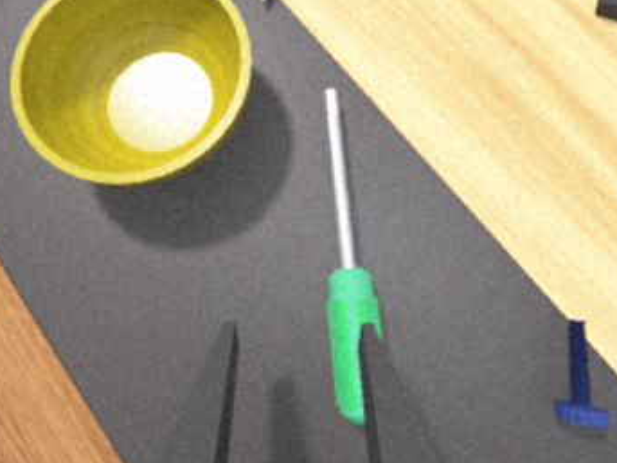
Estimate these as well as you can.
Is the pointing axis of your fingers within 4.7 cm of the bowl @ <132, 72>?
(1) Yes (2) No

2

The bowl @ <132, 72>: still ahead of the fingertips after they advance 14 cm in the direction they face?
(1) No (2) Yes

1

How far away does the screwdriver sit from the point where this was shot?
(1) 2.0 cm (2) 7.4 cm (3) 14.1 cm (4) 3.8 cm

3

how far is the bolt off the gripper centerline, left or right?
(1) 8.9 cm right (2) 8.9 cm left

1

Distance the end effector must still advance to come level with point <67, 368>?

0.8 cm

